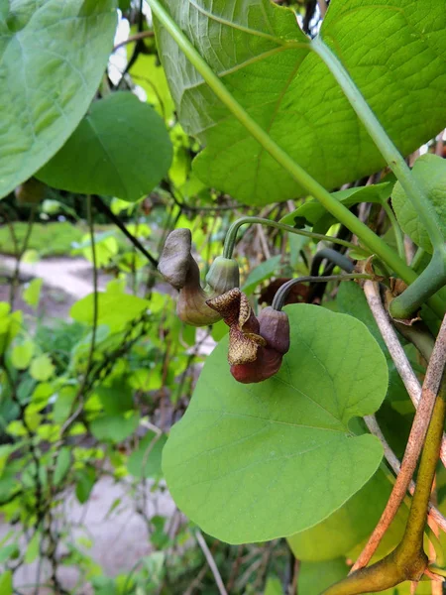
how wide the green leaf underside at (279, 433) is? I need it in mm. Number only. 65
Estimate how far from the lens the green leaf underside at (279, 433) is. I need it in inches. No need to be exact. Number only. 6
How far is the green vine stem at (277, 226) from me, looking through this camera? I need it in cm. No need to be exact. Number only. 18
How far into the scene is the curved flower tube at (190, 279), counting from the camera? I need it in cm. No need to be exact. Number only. 16
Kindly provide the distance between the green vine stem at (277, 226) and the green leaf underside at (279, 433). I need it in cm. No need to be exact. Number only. 6
